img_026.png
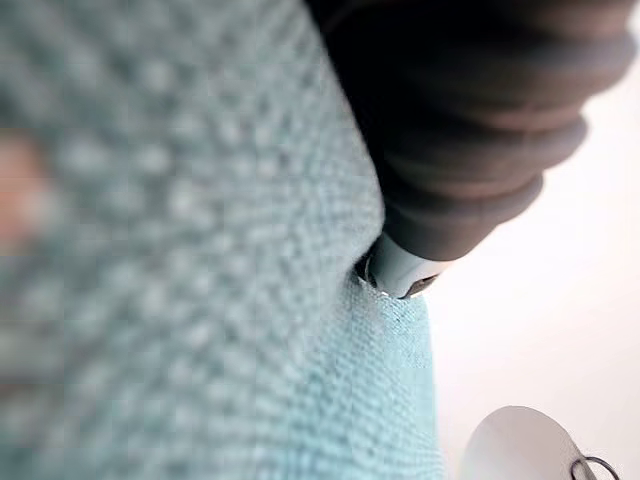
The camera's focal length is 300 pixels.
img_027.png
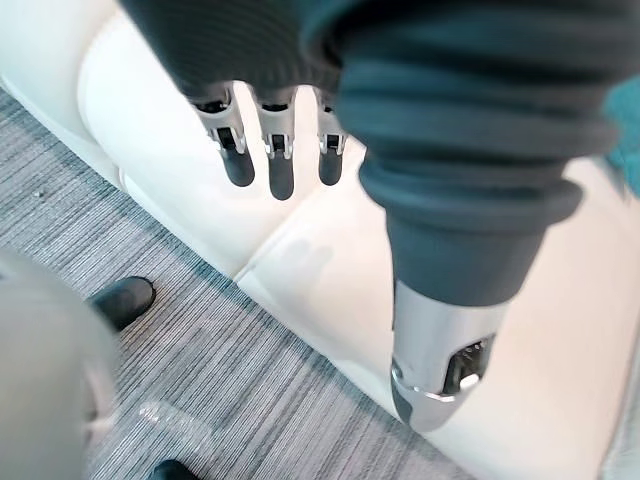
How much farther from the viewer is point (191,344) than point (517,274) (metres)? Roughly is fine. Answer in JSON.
{"answer_m": 0.51}

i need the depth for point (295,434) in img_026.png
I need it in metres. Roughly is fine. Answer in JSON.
{"answer_m": 0.11}

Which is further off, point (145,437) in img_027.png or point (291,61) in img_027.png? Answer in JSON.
{"answer": "point (145,437) in img_027.png"}

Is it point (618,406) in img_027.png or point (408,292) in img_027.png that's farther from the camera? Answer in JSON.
{"answer": "point (618,406) in img_027.png"}

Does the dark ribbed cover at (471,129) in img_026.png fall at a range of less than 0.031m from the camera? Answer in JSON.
{"answer": false}

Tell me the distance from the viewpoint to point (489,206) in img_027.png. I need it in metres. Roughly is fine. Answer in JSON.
{"answer_m": 0.05}

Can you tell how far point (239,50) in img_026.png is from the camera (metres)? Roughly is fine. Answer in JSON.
{"answer_m": 0.06}

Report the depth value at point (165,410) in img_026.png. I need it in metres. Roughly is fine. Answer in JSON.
{"answer_m": 0.07}

